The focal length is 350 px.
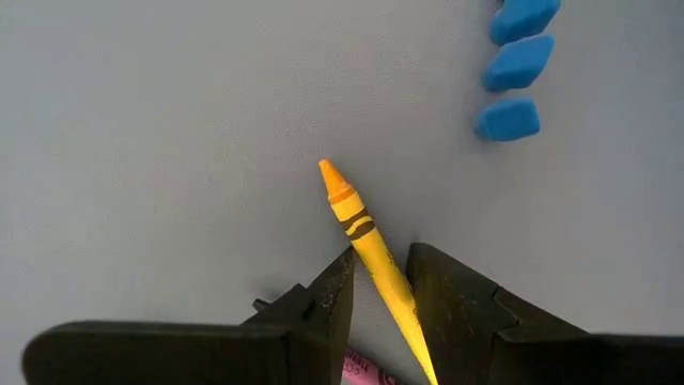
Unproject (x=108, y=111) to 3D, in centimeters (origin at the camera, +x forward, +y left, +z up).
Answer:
(10.0, 6.9, 2.5)

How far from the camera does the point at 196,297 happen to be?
10.9cm

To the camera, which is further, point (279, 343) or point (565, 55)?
point (565, 55)

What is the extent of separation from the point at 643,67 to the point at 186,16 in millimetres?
132

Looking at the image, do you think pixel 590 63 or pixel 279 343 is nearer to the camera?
pixel 279 343

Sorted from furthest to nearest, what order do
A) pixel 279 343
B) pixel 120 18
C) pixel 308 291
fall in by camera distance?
1. pixel 120 18
2. pixel 308 291
3. pixel 279 343

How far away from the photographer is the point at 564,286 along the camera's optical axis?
109 mm

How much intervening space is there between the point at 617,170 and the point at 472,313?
0.08 m

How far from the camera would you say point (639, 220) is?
0.11 metres

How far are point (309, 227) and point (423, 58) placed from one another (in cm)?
6.0

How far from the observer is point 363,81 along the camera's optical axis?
99mm

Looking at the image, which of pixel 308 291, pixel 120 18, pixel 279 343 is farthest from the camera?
pixel 120 18

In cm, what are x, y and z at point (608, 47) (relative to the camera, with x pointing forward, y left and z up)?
(9.9, -7.6, 4.3)

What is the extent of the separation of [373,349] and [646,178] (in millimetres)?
99

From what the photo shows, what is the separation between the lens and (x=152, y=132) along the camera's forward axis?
0.331 feet

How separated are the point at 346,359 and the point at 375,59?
9.0 centimetres

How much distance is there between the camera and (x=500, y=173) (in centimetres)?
10.4

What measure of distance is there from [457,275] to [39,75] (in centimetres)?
12.7

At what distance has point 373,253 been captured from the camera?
0.10 metres

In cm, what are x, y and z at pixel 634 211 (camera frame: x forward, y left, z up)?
(10.6, -8.9, -0.5)

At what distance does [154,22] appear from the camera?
0.10m

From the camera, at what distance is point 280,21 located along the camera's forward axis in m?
0.10

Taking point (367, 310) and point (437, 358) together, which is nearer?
point (437, 358)
